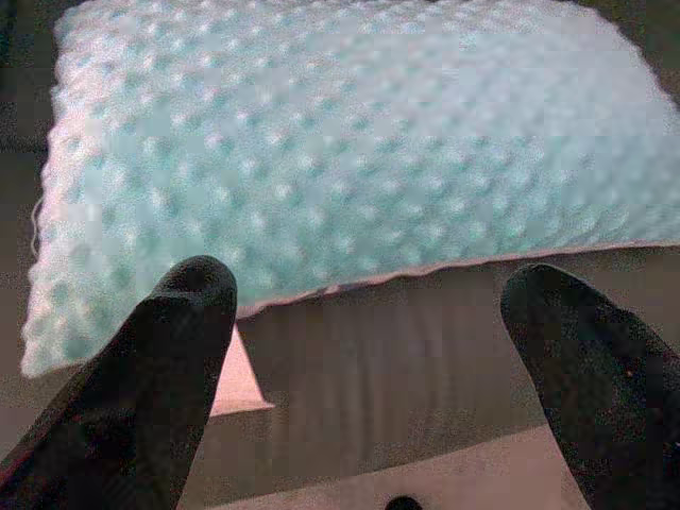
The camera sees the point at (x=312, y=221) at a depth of 200 mm.
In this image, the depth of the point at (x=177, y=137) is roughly 190 mm.
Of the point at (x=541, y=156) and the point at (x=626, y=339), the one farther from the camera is the point at (x=541, y=156).
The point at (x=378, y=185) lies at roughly 212 mm from the camera.
